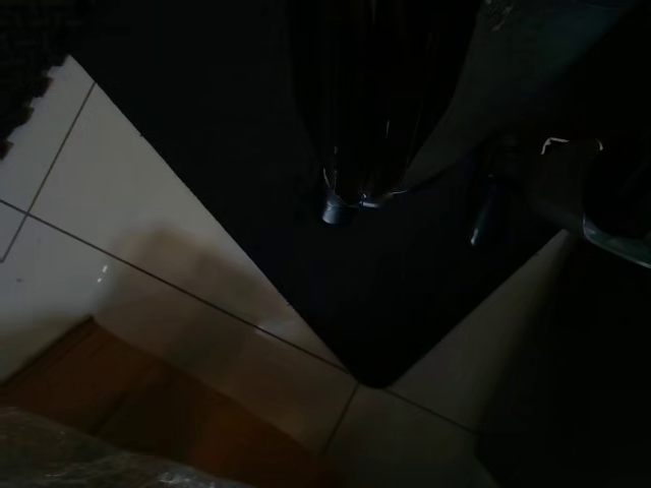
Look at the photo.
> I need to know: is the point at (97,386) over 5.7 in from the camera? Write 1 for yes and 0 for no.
1
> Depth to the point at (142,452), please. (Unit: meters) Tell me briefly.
The camera is separated from the point at (142,452) by 0.312 m.
